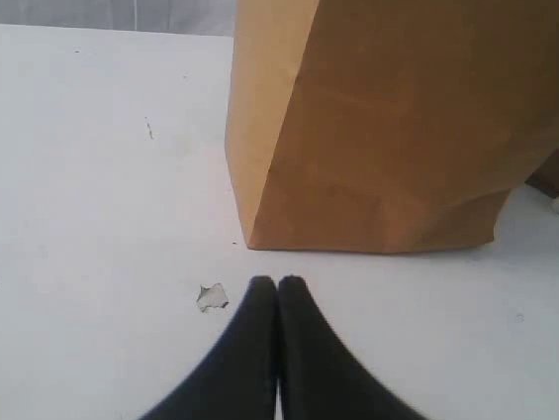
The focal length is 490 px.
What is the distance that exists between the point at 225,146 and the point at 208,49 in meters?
0.28

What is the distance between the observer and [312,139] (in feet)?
1.04

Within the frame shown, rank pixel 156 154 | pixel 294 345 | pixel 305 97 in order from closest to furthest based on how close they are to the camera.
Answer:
pixel 294 345 → pixel 305 97 → pixel 156 154

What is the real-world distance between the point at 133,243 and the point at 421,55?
0.24m

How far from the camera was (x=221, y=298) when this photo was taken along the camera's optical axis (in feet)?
1.10

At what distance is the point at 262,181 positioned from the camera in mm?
343

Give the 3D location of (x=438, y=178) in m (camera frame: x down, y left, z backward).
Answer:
(-0.022, -0.113, -0.350)

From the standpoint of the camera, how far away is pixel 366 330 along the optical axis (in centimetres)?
33.7

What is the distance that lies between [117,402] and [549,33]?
0.32 m

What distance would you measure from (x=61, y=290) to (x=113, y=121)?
230mm

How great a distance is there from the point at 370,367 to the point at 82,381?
16.5 centimetres

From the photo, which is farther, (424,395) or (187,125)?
(187,125)

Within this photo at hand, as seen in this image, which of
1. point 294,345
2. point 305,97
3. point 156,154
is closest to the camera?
point 294,345

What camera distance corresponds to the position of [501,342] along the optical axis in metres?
0.35

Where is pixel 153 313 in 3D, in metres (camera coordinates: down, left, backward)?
(0.066, 0.081, -0.316)

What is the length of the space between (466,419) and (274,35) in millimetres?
264

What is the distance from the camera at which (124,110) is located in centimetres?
51.8

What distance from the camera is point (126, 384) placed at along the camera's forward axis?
273 mm

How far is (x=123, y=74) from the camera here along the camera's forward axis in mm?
587

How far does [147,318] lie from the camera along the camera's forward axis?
1.024 ft

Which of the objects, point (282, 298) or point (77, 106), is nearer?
point (282, 298)

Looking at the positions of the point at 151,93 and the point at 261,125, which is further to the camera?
the point at 151,93

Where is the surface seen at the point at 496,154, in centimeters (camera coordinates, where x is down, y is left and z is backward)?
(-3.9, -14.9, -33.8)
